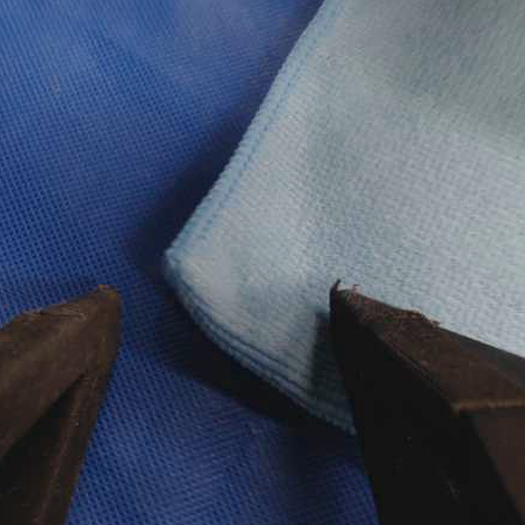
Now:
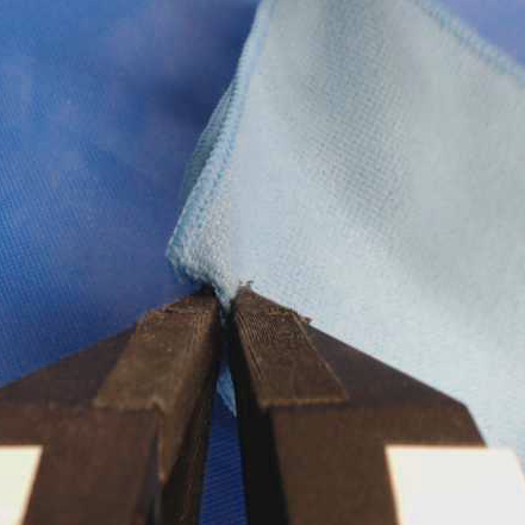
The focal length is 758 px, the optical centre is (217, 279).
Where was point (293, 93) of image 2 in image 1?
out of view
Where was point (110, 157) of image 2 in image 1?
[127, 54]
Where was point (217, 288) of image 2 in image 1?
moved
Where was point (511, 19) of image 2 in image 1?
out of view
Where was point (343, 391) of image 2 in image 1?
on the gripper
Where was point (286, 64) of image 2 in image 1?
out of view
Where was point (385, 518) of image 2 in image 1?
on the gripper
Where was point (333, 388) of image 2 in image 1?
on the gripper
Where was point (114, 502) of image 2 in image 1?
on the gripper
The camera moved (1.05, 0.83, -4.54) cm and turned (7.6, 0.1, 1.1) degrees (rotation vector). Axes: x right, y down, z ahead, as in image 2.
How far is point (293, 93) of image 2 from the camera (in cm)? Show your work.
Same point in image 1: out of view, so can't triangulate
Depth ≈ 22.9 cm
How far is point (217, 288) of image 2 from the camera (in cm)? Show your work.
Same point in image 1: it moved, so can't triangulate
Depth ≈ 15.3 cm
